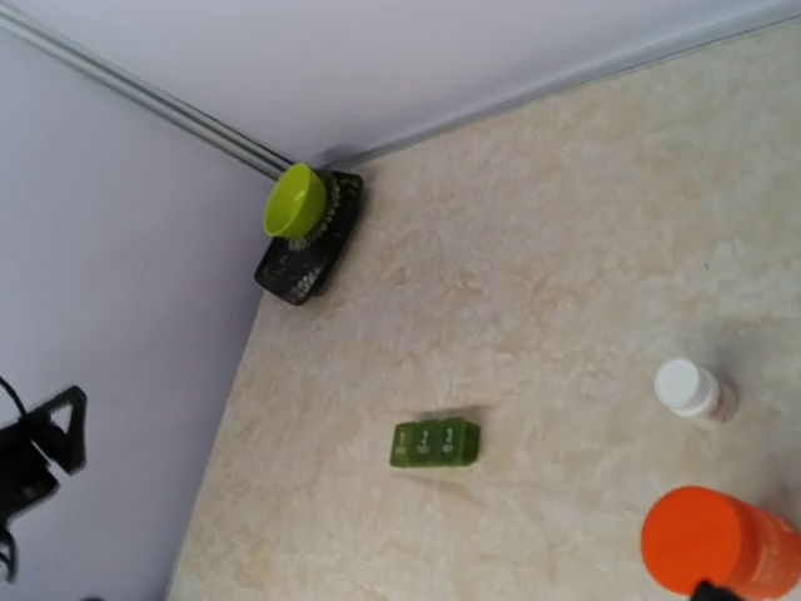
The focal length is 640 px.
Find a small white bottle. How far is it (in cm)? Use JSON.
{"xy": [685, 387], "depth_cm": 35.2}
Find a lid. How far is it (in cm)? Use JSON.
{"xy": [696, 535], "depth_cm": 26.6}
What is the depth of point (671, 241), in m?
0.463
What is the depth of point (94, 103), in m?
0.872
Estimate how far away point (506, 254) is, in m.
0.599
